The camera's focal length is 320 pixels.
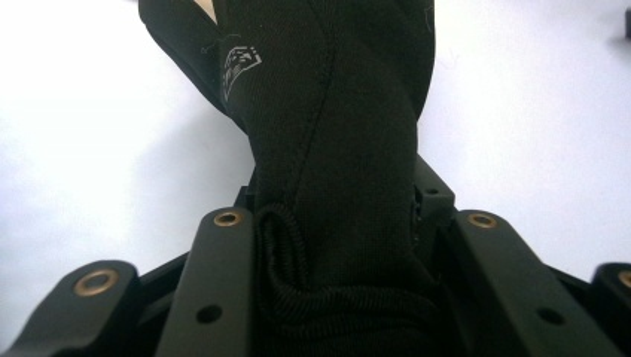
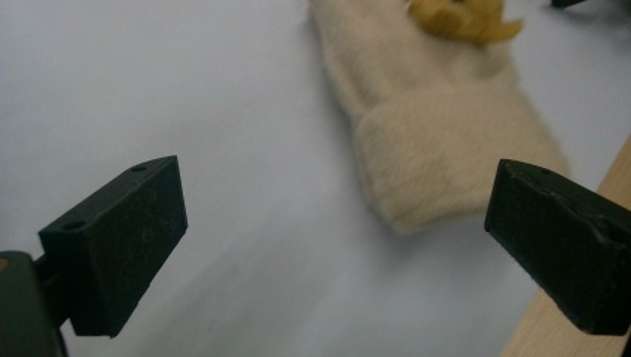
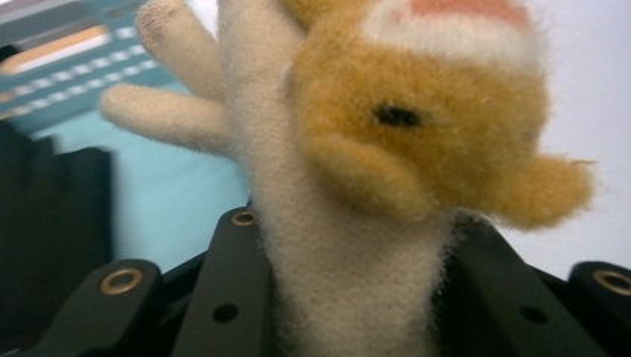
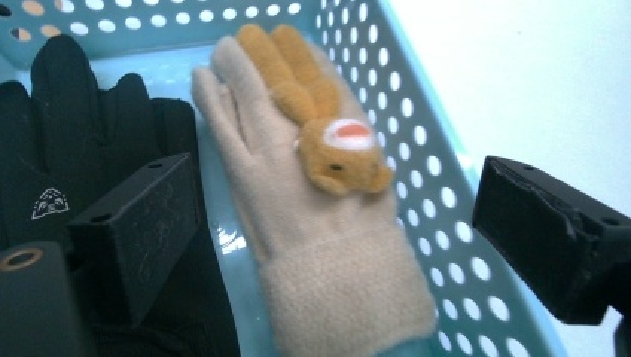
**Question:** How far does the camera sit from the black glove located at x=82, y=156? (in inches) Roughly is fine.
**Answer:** 6in

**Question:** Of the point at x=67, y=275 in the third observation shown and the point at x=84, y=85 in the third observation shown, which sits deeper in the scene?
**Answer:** the point at x=84, y=85 in the third observation shown

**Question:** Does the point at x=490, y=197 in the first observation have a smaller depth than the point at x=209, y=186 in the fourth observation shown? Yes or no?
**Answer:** yes

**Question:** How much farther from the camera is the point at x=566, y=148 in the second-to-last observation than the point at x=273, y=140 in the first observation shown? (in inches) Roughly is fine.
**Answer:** 6in

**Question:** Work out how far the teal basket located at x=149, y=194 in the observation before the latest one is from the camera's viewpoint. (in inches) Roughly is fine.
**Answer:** 10in

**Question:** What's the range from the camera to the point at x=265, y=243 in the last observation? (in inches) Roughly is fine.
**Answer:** 6in

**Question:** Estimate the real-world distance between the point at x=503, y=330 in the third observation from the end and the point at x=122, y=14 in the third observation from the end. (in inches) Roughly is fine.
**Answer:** 10in

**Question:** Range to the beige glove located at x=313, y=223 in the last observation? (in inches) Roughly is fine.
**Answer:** 6in

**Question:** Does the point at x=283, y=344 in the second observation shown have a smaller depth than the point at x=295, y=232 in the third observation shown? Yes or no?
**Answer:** no

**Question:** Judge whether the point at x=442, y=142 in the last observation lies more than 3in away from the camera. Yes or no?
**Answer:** yes

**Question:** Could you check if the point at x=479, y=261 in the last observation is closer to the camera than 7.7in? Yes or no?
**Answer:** yes

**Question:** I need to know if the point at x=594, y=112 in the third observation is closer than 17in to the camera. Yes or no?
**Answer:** yes

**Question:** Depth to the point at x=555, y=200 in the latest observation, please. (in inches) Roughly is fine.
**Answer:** 3in

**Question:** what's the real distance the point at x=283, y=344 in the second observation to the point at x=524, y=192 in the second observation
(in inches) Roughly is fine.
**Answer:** 4in

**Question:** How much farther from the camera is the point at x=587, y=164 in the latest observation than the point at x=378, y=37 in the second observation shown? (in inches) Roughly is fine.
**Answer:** 3in

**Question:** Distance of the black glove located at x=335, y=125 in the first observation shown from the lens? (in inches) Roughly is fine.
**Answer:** 3in

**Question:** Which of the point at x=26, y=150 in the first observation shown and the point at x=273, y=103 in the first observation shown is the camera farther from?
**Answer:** the point at x=26, y=150 in the first observation shown

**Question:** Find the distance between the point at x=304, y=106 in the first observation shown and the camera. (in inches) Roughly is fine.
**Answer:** 3in

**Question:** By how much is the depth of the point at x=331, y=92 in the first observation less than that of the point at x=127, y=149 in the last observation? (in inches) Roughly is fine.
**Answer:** 3in

